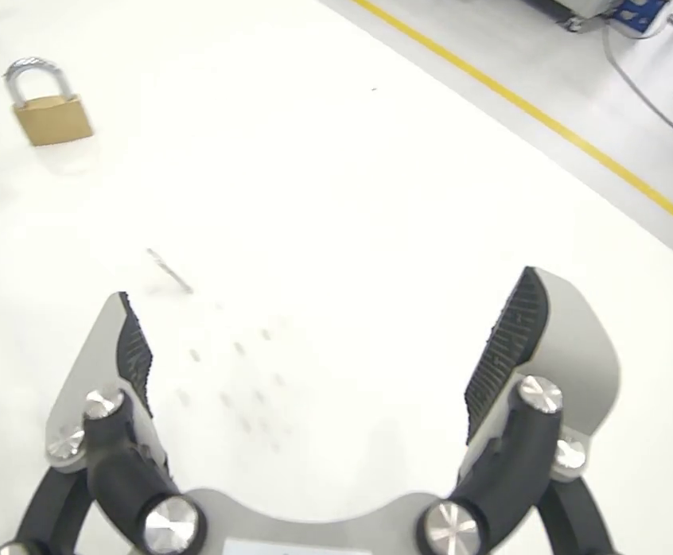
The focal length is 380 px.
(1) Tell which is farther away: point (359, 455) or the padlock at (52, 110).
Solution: the padlock at (52, 110)
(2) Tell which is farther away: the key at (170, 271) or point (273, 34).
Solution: point (273, 34)
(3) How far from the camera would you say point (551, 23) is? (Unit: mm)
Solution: approximately 2483 mm
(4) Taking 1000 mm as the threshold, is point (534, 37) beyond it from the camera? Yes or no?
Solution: yes
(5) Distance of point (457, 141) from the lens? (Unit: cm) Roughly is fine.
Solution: approximately 35 cm
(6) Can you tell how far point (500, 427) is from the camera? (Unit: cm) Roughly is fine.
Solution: approximately 8 cm
